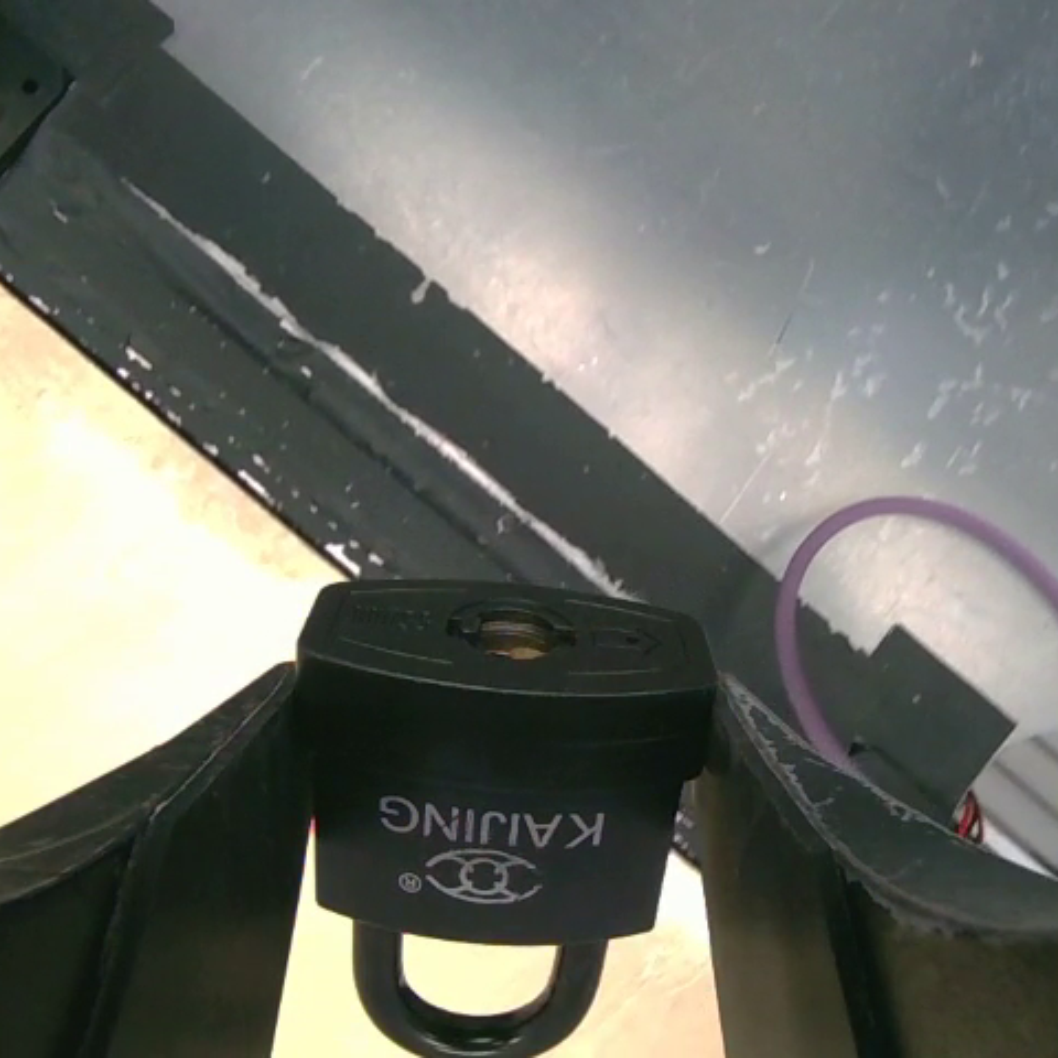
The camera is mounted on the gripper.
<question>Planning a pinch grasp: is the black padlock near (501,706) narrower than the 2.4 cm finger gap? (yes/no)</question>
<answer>no</answer>
